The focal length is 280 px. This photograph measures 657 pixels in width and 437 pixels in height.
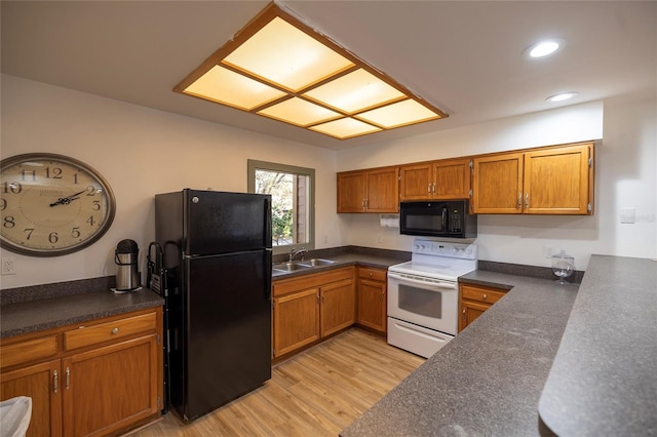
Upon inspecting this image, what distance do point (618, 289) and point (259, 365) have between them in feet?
8.07

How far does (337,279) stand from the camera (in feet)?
11.1

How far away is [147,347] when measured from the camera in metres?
1.98

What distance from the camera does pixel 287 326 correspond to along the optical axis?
2867mm

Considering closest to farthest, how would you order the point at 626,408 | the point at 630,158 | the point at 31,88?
the point at 626,408
the point at 31,88
the point at 630,158

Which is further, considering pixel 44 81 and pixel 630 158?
pixel 630 158

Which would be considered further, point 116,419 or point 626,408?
point 116,419

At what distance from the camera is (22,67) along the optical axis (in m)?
1.78

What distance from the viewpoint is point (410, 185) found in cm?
341

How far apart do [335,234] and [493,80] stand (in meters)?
2.75

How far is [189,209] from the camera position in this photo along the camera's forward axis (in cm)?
199

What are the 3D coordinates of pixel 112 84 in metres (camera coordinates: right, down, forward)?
(-1.56, -0.97, 2.02)

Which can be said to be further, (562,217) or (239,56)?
(562,217)

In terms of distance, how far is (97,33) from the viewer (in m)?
1.44

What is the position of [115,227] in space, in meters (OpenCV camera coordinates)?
(-1.76, 0.07, 2.31)

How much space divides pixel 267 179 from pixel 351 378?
2.35 metres

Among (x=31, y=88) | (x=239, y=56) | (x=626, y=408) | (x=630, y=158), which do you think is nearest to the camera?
(x=626, y=408)

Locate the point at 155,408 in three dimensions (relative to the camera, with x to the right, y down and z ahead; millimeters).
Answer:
(-1252, 1378, 2025)

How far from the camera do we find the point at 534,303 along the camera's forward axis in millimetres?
1971

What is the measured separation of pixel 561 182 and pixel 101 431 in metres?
3.92

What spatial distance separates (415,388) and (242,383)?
6.04 feet

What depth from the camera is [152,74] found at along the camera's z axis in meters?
1.87

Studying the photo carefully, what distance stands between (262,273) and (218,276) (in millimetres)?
388
